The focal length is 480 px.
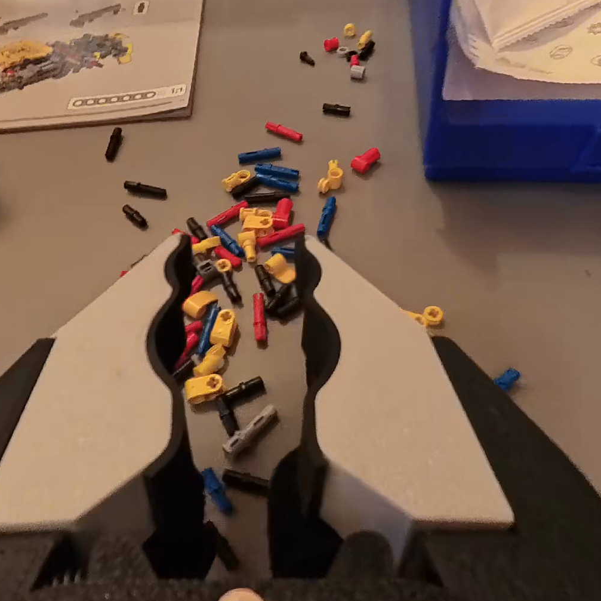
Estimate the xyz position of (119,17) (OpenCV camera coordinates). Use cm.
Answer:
(-14.6, -22.5, 35.9)

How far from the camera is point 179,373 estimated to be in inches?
7.50

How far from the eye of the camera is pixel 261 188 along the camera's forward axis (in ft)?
0.84

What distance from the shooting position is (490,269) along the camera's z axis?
22.4cm

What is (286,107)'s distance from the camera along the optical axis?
11.54 inches

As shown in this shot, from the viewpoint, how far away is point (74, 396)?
0.08 m

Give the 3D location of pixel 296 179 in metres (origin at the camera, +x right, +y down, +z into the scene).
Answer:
(-0.005, -0.066, 0.257)

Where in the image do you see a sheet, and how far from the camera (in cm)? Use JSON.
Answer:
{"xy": [143, 57], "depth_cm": 32.5}

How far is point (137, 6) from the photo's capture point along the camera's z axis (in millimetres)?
366

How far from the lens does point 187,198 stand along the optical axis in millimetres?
251

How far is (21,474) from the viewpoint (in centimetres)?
6.5

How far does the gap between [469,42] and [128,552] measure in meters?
0.24
